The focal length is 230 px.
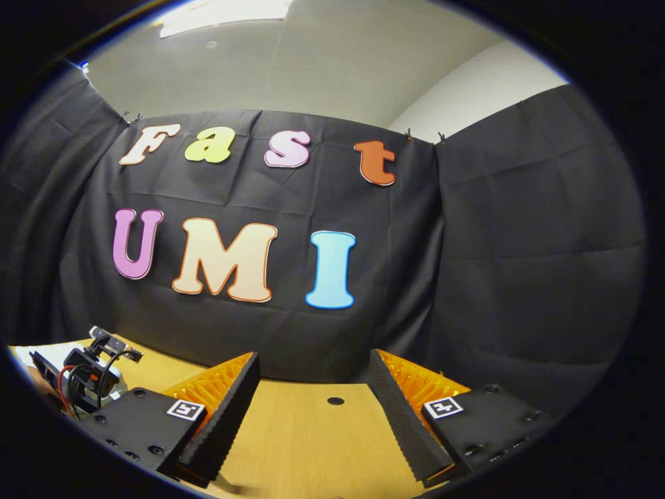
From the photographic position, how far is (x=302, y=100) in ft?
5.991

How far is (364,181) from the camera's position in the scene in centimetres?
91.6

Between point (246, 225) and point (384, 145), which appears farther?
point (384, 145)

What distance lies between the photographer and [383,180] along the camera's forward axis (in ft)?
3.079

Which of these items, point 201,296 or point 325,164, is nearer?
point 201,296

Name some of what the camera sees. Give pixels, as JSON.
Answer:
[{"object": "table", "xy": [303, 443]}]

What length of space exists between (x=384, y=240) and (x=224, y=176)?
0.715 metres

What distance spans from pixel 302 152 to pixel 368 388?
1150 millimetres

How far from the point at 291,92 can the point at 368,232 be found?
198.7cm

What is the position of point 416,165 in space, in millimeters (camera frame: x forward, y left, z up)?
(1002, -436, 487)

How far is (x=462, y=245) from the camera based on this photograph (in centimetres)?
83.2

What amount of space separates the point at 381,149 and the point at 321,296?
0.826 m

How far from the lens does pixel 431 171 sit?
1.022 metres

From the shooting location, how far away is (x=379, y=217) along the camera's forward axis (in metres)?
0.898

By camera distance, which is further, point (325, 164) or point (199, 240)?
point (325, 164)

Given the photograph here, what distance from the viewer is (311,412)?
50.3 centimetres

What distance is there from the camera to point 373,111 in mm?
1964

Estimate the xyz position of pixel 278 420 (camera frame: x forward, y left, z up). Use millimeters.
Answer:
(430, 138, -544)
